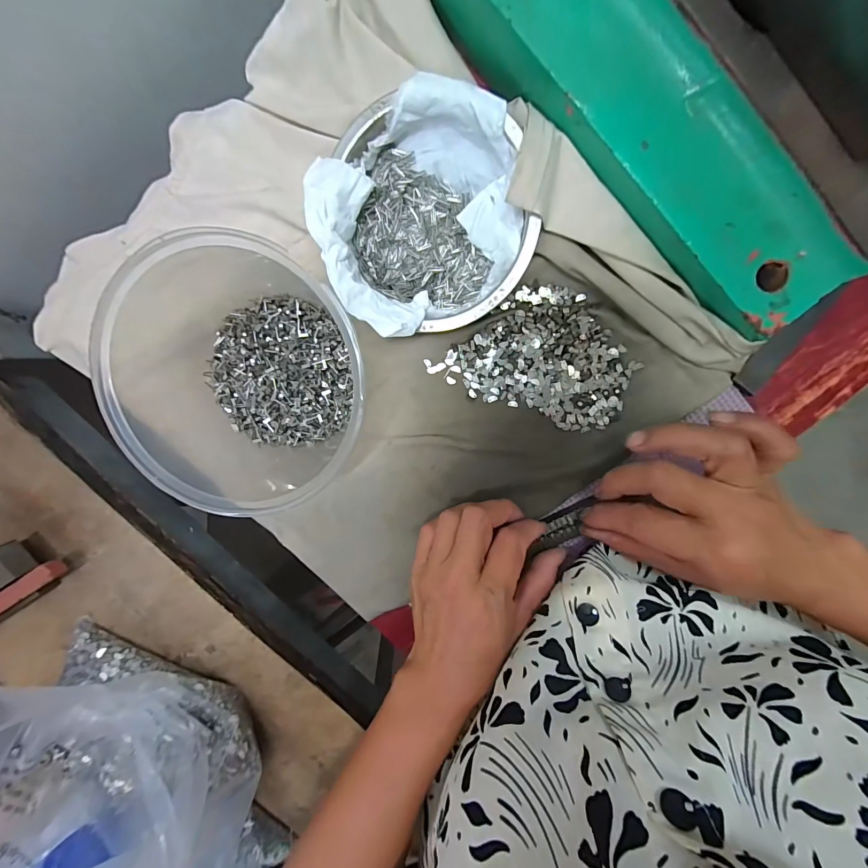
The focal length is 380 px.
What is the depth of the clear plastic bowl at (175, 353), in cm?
22.2
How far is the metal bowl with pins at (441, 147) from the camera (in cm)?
22.0
